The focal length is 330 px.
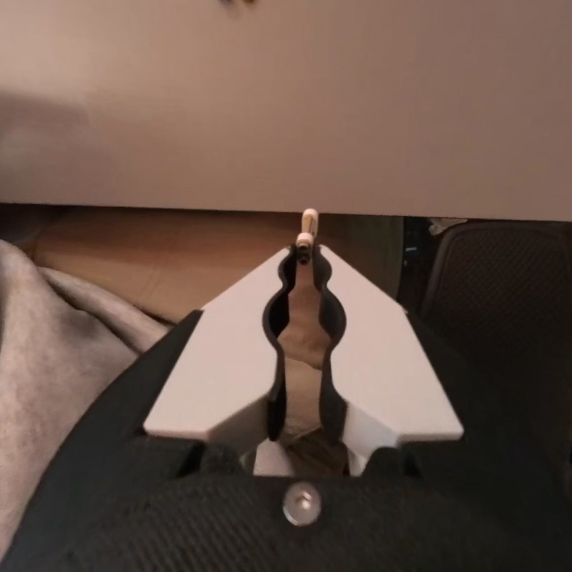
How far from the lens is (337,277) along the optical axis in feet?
0.36

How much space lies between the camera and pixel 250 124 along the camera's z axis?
6.82 inches

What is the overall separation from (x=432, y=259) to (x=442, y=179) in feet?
0.14

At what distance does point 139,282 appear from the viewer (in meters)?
0.21

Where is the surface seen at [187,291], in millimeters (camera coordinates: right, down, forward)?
(-60, 3, 208)

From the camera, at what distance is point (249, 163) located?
0.18 m

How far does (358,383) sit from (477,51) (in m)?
0.17

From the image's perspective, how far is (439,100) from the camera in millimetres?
158

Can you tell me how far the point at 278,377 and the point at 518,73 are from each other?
7.29 inches

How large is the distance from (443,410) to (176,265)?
0.570ft

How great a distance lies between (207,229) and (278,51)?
10.1 cm

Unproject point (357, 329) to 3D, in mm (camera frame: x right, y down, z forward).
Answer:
(20, 12, 88)

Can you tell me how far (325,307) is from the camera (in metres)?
0.11

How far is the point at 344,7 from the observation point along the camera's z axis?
155 millimetres

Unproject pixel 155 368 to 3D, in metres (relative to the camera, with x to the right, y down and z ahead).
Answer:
(-0.030, 0.019, 0.079)

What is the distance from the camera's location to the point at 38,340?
165 millimetres

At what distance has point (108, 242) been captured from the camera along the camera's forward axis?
20.7 centimetres

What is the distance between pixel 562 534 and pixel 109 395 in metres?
0.09
